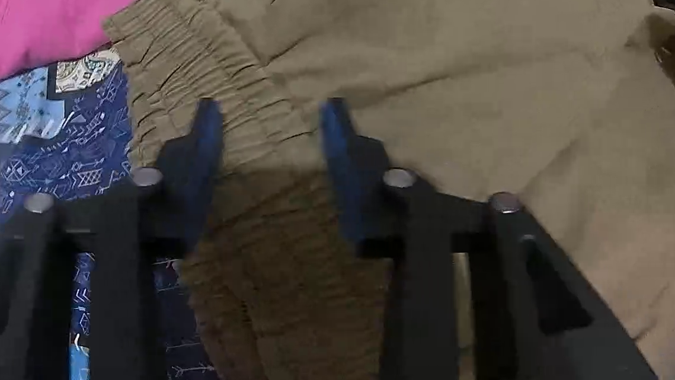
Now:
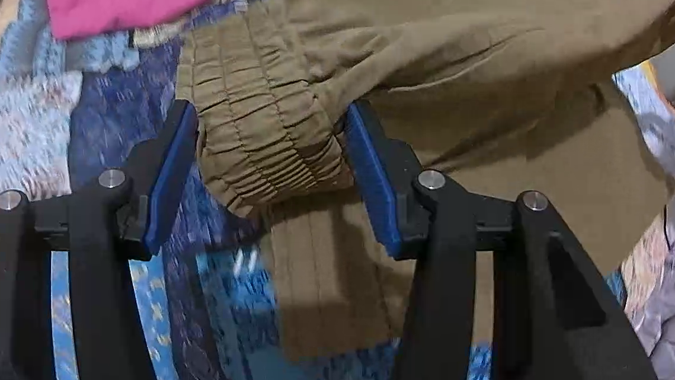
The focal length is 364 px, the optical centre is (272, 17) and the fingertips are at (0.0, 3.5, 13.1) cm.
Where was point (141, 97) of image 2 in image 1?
[64, 190]
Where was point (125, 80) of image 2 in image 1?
[42, 161]
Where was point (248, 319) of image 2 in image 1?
out of view
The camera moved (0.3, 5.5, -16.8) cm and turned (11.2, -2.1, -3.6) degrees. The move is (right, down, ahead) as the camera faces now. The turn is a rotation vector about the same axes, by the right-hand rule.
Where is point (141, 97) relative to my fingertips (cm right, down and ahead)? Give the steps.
Match in image 1: (64, 190)
Lens distortion: too large to triangulate
Depth ≈ 31.2 cm
Right of the camera ≈ -12.0 cm
Down from the camera ≈ 7.3 cm
From the fingertips = (right, down, depth) - fingertips = (-12.0, 7.3, 31.2) - (0.0, 3.5, 13.1) = (-12.0, 3.8, 18.1) cm
Is that point where the fingertips would close? no
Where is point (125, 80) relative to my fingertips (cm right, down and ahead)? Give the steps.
Match in image 1: (42, 161)
Lens distortion: too large to triangulate
Depth ≈ 33.4 cm
Right of the camera ≈ -14.4 cm
Down from the camera ≈ 6.2 cm
From the fingertips = (right, down, depth) - fingertips = (-14.4, 6.2, 33.4) - (0.0, 3.5, 13.1) = (-14.4, 2.7, 20.3) cm
Is that point where the fingertips would close? no
